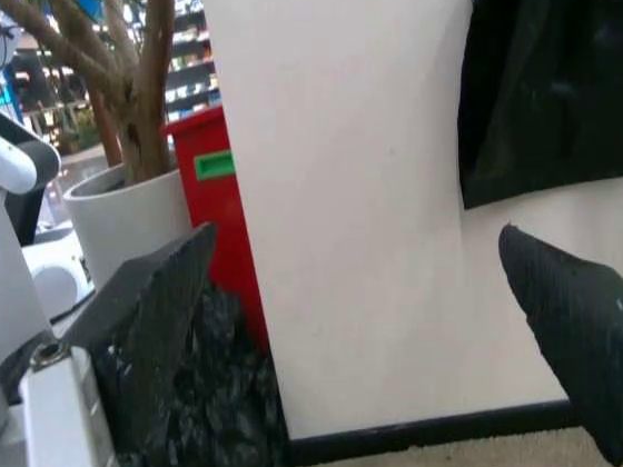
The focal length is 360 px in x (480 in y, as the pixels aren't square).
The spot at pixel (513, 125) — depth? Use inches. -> about 21.4 in
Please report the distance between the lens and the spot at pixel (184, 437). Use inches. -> about 24.4 in
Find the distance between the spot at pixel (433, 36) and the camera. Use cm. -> about 55.5 cm
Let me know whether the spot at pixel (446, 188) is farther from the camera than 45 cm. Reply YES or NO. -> YES
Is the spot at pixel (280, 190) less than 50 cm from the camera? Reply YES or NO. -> NO
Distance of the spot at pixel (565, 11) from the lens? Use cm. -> about 49.4 cm
